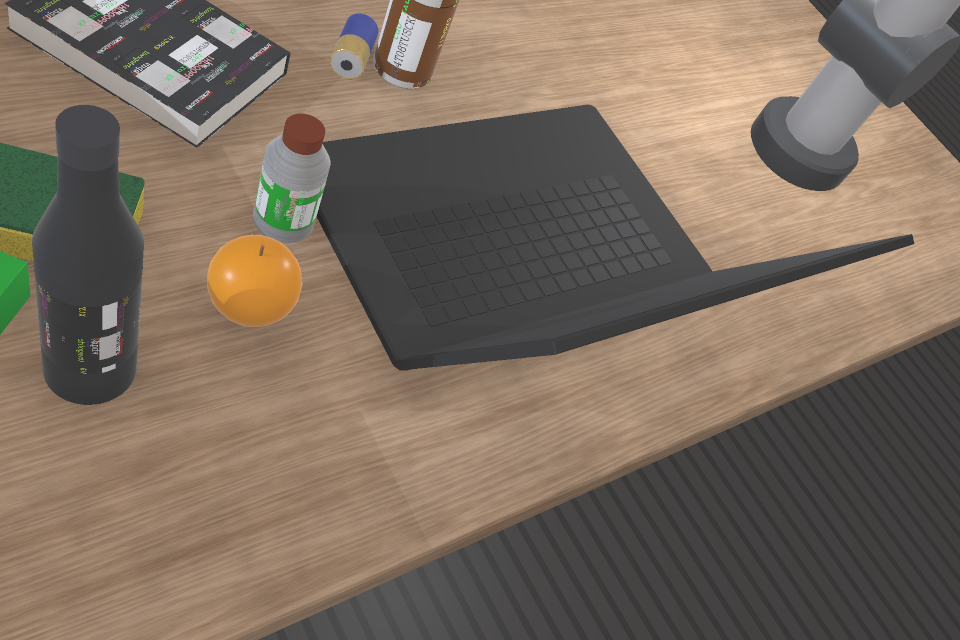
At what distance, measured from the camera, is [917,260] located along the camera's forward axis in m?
1.025

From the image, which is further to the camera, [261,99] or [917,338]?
[917,338]

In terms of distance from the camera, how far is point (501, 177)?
87.2cm

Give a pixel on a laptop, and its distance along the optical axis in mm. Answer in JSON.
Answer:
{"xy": [522, 240], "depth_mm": 833}

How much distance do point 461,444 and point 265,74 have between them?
1.256ft

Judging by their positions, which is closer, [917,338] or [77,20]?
[77,20]

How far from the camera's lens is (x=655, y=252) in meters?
0.879

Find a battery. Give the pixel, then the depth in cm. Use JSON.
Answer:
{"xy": [354, 46], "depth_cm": 88.0}

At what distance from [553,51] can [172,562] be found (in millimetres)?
685

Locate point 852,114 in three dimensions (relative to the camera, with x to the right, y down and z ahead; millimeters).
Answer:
(386, -213, 975)

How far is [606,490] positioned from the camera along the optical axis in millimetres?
1587

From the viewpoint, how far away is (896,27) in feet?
2.924

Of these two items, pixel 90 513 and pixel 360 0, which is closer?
pixel 90 513

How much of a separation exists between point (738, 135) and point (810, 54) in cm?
24.4

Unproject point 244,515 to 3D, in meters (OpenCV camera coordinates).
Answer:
(-0.156, 0.130, 0.624)

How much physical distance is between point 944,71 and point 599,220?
242.4 cm

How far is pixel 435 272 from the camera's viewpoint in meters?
0.780

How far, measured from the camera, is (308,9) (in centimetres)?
94.1

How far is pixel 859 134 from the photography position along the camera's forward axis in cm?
113.3
